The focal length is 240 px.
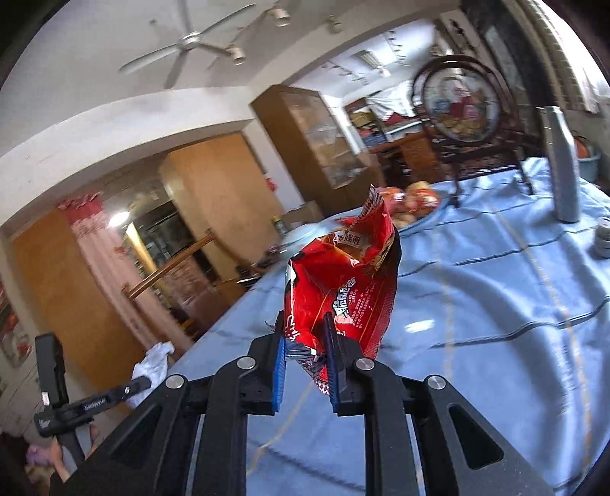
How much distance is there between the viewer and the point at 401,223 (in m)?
0.484

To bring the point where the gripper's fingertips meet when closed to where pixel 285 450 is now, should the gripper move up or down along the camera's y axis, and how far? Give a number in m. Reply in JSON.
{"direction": "down", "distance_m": 0.156}

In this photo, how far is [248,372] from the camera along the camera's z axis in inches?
2.81

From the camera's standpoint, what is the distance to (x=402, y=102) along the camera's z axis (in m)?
3.764

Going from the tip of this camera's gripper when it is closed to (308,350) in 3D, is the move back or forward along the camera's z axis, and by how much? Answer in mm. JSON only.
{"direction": "back", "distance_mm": 29}

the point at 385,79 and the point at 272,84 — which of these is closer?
the point at 272,84

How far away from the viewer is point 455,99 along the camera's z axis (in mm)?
362

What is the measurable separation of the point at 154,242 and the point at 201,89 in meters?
2.634

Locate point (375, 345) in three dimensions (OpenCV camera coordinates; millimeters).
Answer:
(40, 49, 125)

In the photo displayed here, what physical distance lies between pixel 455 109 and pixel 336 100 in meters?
4.883

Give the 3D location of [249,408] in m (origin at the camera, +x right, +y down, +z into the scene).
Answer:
(-0.018, 0.048, 0.063)

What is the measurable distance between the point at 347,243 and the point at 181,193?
7.428 feet

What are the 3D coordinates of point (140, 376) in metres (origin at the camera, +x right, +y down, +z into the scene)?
(-0.205, 0.144, 0.209)

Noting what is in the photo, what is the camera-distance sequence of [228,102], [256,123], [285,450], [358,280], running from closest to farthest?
[358,280]
[285,450]
[228,102]
[256,123]

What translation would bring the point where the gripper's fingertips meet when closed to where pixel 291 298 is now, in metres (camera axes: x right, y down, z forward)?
(-0.008, -0.018, -0.016)

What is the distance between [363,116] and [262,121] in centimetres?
322.0

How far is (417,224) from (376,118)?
16.614 feet

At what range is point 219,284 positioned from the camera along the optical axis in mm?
2358

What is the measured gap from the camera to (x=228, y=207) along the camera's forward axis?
2205 mm

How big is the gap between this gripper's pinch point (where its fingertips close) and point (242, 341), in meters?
0.336

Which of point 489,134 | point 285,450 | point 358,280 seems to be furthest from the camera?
point 489,134

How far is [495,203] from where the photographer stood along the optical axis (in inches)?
15.02

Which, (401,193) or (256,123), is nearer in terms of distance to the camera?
(401,193)

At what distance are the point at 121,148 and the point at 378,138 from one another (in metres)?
4.873

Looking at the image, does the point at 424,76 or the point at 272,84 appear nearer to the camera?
the point at 424,76

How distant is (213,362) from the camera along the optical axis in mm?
390

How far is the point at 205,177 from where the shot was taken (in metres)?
2.028
